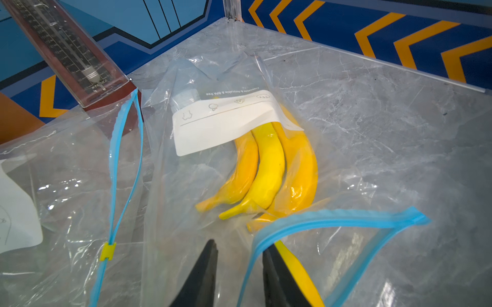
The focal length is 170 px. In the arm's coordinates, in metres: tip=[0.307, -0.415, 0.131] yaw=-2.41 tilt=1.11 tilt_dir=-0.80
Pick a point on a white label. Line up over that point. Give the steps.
White label: at (212, 122)
Where the gripper would land: (249, 266)
Offset right in the image ≈ -0.034 m
Offset up in the image ≈ 0.125 m
Image right, in the arm's axes = (cos(yaw), sin(yaw)) = (cos(-2.41), sin(-2.41)) = (-0.744, -0.668)
Image up, in the arm's axes = (-sin(yaw), cos(yaw)) = (0.668, -0.744)
Move = offset right × image right + offset up × image up = -0.034 × (-0.744, -0.668) + 0.125 × (0.668, -0.744) = (0.109, -0.070) m
Target = tip + move = (0.307, -0.415) + (0.109, -0.070) = (0.416, -0.485) m
Length of the move = √(0.109² + (-0.070)²) = 0.130 m
Already lined up (within 0.02 m)? 0.130 ≥ 0.02, so no
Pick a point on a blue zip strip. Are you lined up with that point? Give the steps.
Blue zip strip: at (385, 219)
Where the gripper would land: (249, 266)
Offset right in the image ≈ 0.156 m
Offset up in the image ≈ 0.041 m
Image right, in the arm's axes = (cos(yaw), sin(yaw)) = (cos(-2.41), sin(-2.41)) = (-0.744, -0.668)
Image up, in the arm's axes = (-sin(yaw), cos(yaw)) = (0.668, -0.744)
Move = offset right × image right + offset up × image up = 0.156 × (-0.744, -0.668) + 0.041 × (0.668, -0.744) = (-0.089, -0.135) m
Target = tip + move = (0.307, -0.415) + (-0.089, -0.135) = (0.218, -0.550) m
Length of the move = √((-0.089)² + (-0.135)²) = 0.162 m
Lined up (within 0.02 m)? 0.162 ≥ 0.02, so no
